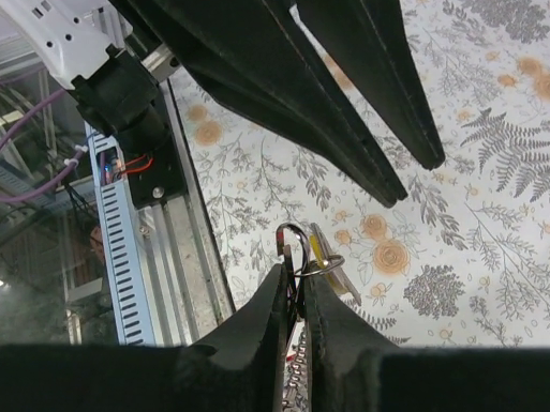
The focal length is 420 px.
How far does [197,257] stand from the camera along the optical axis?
1.640 feet

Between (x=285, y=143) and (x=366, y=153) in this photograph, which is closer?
(x=366, y=153)

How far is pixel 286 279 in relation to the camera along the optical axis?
126 millimetres

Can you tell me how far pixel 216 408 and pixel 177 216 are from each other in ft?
1.67

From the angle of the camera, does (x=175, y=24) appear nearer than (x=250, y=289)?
Yes

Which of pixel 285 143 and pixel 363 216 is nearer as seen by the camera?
pixel 363 216

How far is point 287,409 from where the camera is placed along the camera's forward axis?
0.236ft

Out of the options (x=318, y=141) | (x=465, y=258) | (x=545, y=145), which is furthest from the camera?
(x=545, y=145)

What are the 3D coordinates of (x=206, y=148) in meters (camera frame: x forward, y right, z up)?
(0.566, -0.090, 0.076)

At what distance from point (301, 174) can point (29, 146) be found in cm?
40.7

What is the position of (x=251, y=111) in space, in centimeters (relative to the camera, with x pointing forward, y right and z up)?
(15.1, -0.8, 3.3)

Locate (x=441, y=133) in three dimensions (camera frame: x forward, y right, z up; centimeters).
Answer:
(51.5, 20.8, 9.1)

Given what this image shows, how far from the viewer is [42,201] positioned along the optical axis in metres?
0.58

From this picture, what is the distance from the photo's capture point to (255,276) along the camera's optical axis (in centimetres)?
47.6

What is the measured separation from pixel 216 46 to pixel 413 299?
1.304ft

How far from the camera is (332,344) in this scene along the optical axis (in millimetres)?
75

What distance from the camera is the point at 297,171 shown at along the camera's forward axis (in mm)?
526

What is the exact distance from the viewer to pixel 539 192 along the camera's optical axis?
0.46 meters

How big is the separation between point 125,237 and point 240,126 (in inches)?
8.06

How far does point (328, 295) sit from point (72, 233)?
522 millimetres

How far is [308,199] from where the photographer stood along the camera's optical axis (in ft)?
1.66

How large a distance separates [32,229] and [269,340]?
581 mm

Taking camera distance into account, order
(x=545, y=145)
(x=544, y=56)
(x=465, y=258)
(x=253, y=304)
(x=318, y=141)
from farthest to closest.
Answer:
(x=544, y=56) > (x=545, y=145) > (x=465, y=258) > (x=318, y=141) > (x=253, y=304)
